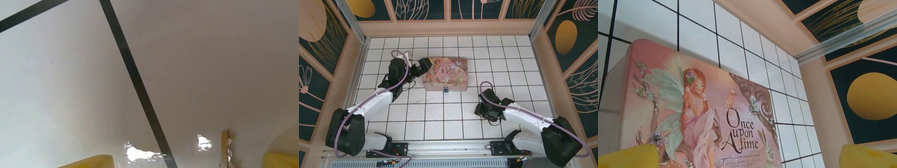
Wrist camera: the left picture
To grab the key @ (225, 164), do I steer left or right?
right

